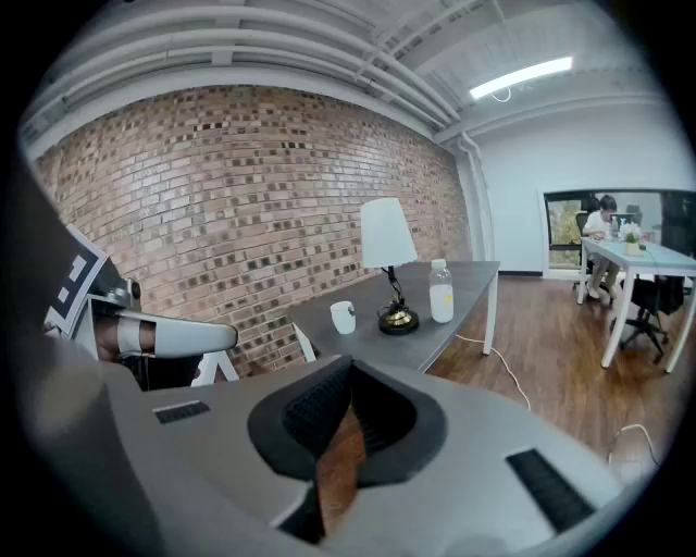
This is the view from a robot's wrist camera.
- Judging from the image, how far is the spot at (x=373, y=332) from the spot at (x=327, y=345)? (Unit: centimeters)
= 14.7
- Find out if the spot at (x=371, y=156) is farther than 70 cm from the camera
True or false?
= true
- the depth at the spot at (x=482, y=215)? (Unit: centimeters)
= 214.9
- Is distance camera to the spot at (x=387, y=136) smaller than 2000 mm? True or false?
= true
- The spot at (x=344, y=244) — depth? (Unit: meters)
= 1.123
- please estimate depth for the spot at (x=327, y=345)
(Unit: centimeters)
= 47.3
